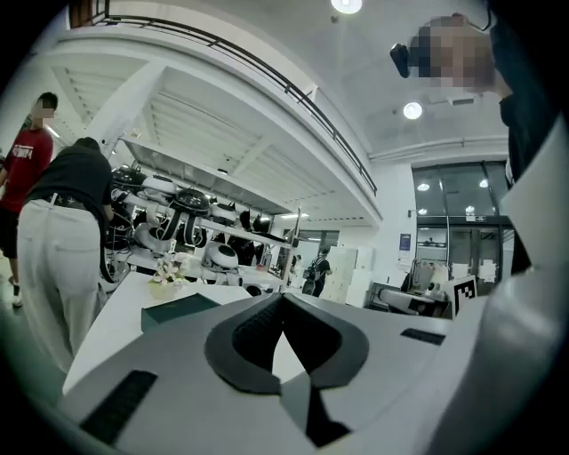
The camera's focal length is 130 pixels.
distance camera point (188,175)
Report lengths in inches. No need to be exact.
Looks like 46 in.
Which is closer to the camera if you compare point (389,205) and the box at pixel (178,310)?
Pretty sure it's the box at pixel (178,310).
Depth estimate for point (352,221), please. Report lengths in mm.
That's 4048 mm.
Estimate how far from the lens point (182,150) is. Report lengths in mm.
Around 2294 mm.
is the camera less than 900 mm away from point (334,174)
no
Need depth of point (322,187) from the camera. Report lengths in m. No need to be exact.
I'd say 2.78 m.
